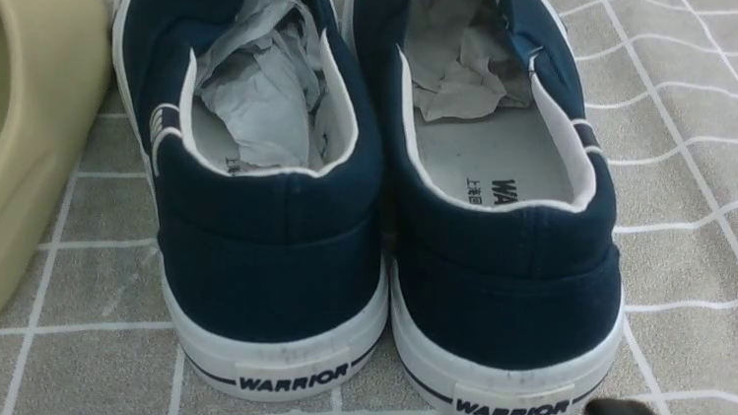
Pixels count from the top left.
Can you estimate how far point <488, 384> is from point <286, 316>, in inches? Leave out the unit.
2.3
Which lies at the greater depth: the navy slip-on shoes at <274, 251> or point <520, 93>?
point <520, 93>
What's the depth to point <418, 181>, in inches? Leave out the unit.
9.7
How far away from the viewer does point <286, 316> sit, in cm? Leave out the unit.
24.4
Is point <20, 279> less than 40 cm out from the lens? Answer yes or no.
Yes.
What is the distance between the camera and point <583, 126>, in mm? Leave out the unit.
273
